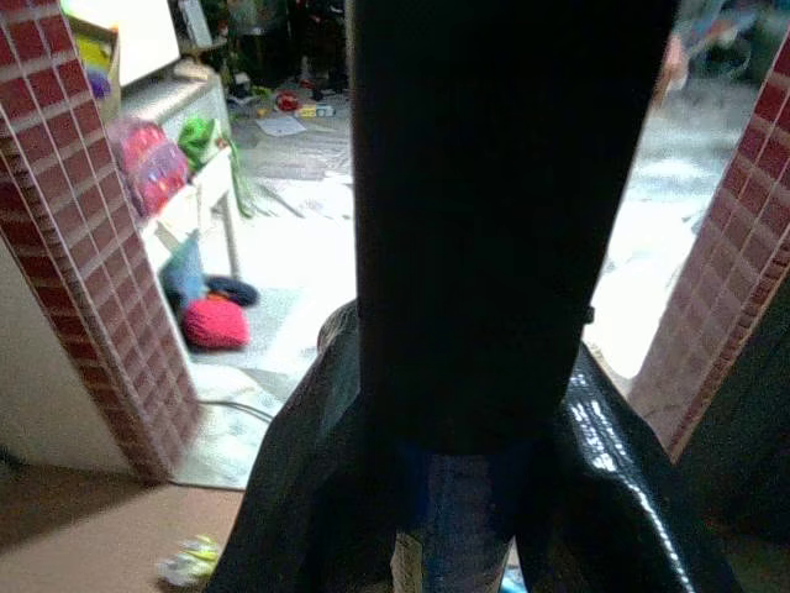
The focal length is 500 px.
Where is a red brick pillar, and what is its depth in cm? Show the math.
Location: (69, 234)
Edges: (18, 262), (132, 222)
Size in pixels = sqrt((132 - 18)^2 + (262 - 222)^2) = 121 px
Actual size: about 16.8 cm
Depth = focal length * actual size / size in pixels = 500 * 16.8 / 121 = 69.4 cm
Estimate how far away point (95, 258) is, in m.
0.704
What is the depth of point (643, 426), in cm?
6.4
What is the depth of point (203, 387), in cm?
113.4
